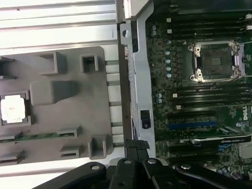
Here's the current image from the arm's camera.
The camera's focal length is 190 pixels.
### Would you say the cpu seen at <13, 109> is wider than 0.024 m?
yes

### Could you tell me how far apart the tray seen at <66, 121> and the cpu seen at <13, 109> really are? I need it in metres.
0.096 m or so.

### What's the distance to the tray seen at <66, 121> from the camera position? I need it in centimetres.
The camera is 36.4 cm from the tray seen at <66, 121>.

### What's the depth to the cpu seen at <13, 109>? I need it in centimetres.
I'd estimate 34.8 cm.

